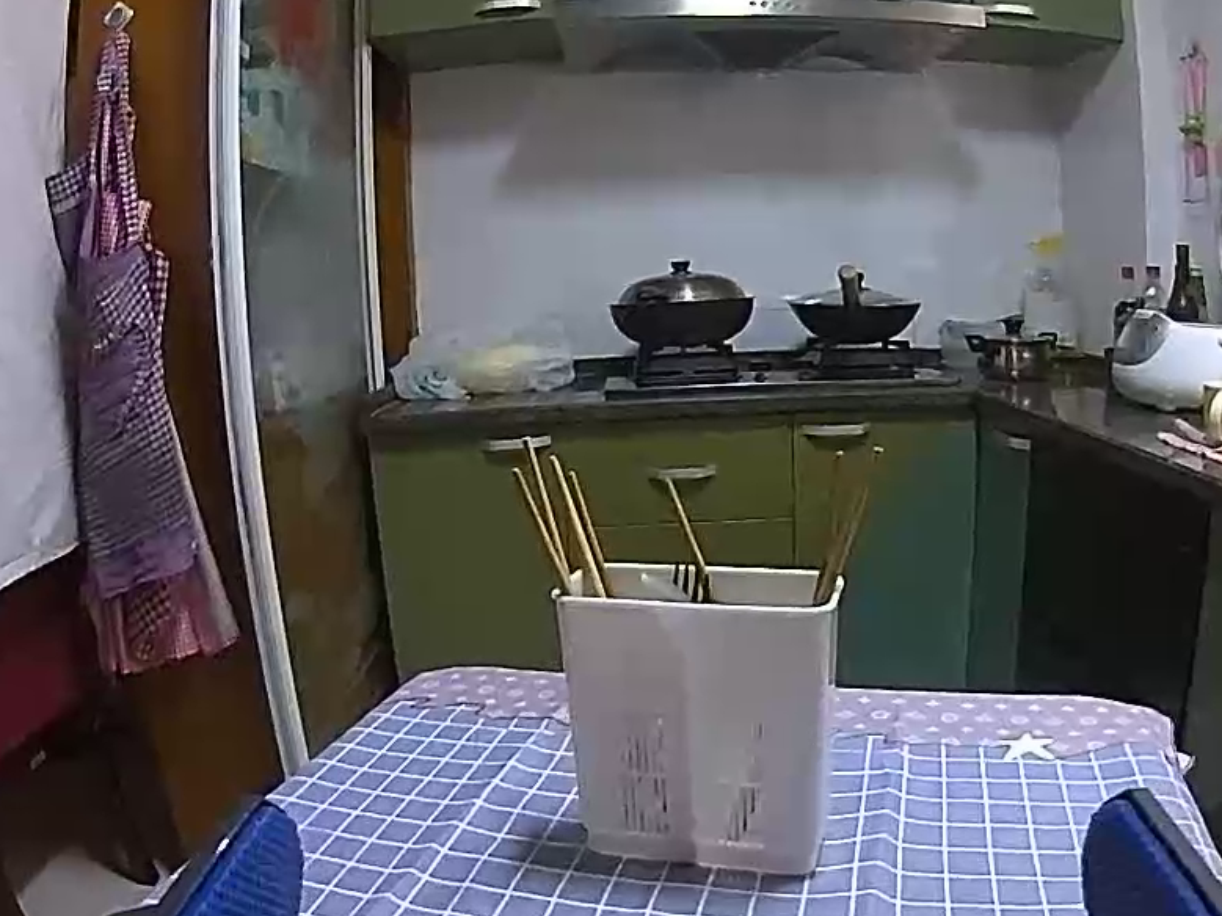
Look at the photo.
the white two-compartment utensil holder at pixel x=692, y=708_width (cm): 13.8
